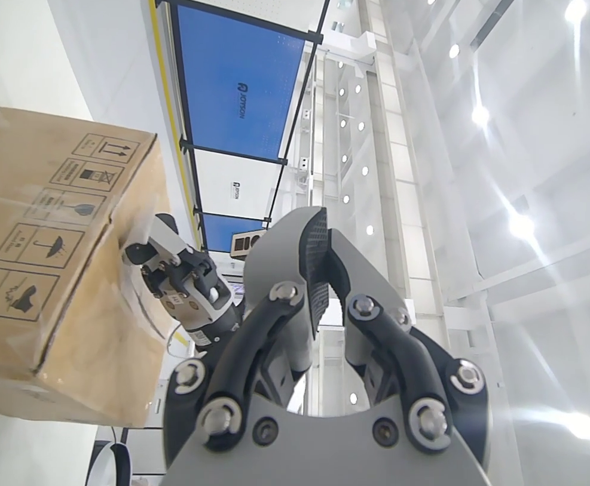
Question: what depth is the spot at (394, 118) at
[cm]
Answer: That's 1025.1 cm.

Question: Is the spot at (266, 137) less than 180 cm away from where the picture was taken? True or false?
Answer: false

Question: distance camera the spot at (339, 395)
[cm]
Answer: The spot at (339, 395) sits about 1017.1 cm away.

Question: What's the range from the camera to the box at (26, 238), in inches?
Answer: 8.3 in or so.

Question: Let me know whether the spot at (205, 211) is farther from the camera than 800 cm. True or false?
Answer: false

